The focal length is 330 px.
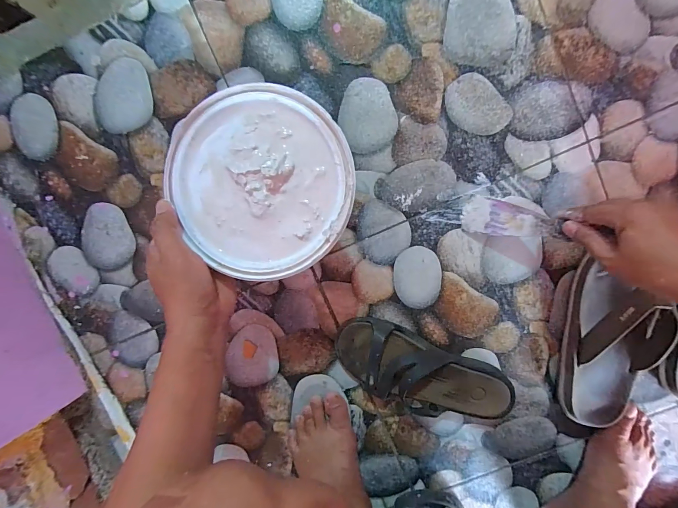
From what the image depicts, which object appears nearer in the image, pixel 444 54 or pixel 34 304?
pixel 444 54

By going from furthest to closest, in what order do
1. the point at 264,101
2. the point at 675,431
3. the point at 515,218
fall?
the point at 675,431, the point at 515,218, the point at 264,101

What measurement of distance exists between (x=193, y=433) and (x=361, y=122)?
0.40 meters

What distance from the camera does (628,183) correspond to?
17.28 inches

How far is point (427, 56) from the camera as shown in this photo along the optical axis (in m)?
0.43

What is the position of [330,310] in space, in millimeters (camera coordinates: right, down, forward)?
(-12, 81, 472)

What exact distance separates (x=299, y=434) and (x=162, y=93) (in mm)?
513

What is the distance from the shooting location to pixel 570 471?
0.49 m

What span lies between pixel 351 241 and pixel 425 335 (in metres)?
0.17

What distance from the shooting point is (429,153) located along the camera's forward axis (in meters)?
0.44

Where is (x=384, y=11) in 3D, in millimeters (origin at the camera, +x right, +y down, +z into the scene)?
(58, -311, 424)

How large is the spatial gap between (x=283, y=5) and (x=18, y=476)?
0.68 m

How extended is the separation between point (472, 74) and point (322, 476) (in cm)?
56.5

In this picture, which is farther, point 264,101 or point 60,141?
point 60,141

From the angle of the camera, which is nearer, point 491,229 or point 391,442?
point 491,229

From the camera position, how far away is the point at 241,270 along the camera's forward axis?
31.3 cm

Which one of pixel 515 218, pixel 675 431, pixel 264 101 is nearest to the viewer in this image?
pixel 264 101

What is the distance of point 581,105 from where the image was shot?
430 millimetres

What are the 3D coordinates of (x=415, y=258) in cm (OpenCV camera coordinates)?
(10.5, 0.6, 45.7)

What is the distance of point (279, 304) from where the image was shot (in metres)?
0.47

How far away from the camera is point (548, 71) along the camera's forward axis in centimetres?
42.5

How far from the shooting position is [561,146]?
17.08 inches

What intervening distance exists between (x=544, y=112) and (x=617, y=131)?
9.7 cm
